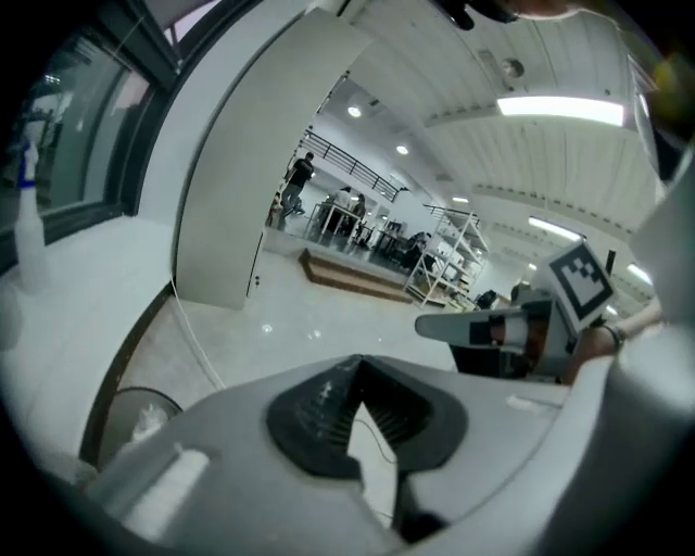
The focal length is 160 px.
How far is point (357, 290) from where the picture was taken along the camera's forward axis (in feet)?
6.317

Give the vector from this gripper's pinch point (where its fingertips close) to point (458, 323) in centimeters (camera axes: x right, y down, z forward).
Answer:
(9.0, -0.8, 2.1)

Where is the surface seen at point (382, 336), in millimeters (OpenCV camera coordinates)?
(247, 513, 1271)

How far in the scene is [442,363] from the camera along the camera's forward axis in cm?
121.4

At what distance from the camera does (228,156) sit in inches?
19.90

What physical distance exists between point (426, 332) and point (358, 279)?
1.980 meters

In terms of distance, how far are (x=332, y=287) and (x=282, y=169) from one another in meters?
1.282

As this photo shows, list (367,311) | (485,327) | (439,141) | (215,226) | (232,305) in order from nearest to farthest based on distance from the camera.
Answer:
(485,327), (215,226), (232,305), (367,311), (439,141)

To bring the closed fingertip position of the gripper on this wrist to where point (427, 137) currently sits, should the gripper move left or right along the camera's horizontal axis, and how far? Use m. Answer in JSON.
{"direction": "right", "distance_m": 1.203}

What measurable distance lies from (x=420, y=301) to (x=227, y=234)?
3.077 metres

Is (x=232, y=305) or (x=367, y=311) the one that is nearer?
(x=232, y=305)

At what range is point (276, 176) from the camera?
0.645 metres

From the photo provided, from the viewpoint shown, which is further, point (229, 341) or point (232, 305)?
point (232, 305)

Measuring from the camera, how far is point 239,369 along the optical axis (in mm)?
514

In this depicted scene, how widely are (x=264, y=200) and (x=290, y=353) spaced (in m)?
0.751

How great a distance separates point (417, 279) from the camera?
134.67 inches

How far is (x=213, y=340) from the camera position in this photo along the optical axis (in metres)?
0.556

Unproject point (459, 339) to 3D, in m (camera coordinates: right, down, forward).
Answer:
(0.096, 0.059, 0.124)

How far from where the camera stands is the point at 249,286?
83.2 cm

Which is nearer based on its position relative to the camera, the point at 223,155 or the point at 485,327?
the point at 485,327

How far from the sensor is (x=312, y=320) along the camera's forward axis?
3.468ft

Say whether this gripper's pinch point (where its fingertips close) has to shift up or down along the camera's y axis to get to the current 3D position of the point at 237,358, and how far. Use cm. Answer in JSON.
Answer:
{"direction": "down", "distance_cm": 30.5}

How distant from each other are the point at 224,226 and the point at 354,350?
3.258ft

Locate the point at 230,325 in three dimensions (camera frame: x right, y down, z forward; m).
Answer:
(-0.612, 0.259, 0.683)

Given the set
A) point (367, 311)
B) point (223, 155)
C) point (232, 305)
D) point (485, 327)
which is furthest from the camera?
point (367, 311)

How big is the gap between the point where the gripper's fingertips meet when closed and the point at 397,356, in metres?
1.157

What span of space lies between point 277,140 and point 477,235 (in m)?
3.663
